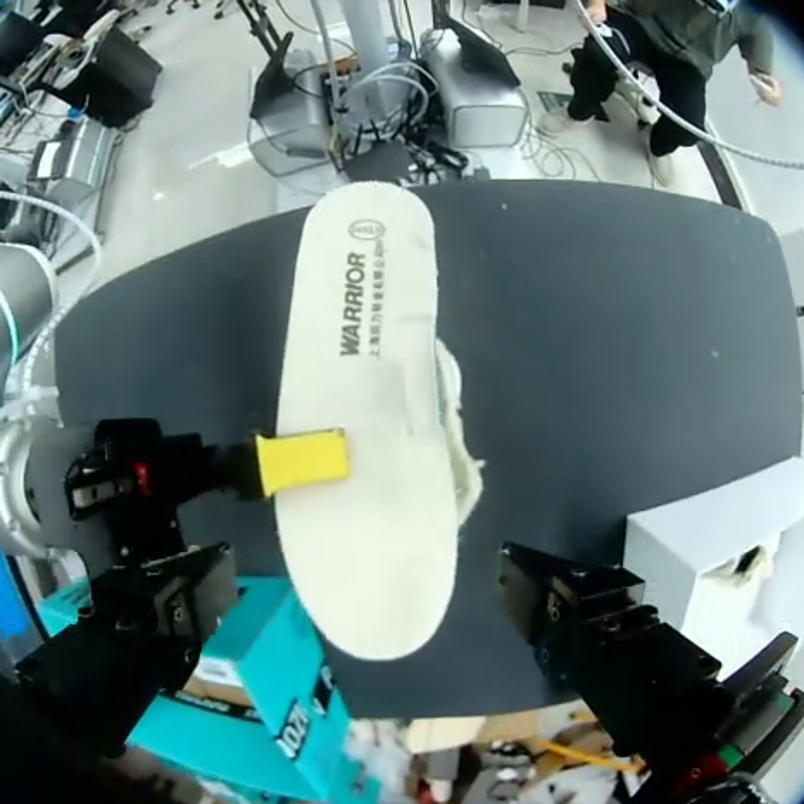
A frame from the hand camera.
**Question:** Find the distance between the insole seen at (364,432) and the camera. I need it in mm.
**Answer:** I'd say 161 mm.

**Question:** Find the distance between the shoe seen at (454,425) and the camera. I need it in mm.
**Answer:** I'd say 280 mm.

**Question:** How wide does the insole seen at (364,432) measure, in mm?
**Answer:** Somewhere near 74 mm.

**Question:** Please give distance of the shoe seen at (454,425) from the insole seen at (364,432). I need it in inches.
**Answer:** Somewhere around 5.4 in.

